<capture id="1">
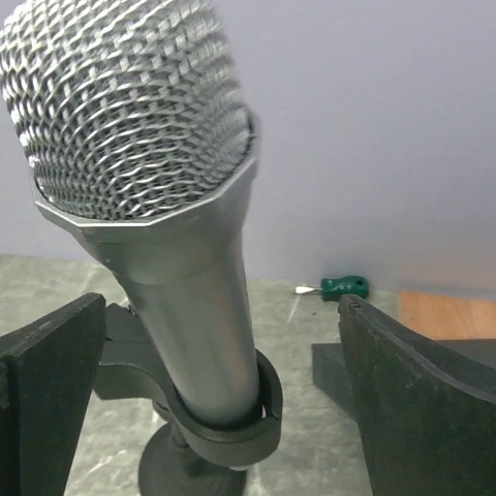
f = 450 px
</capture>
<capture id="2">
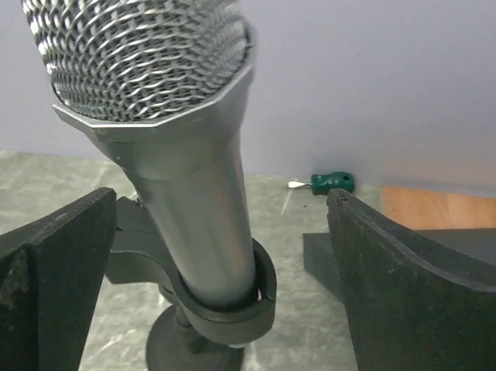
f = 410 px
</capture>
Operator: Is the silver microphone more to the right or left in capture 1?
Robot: Left
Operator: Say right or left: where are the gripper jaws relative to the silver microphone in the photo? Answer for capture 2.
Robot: Right
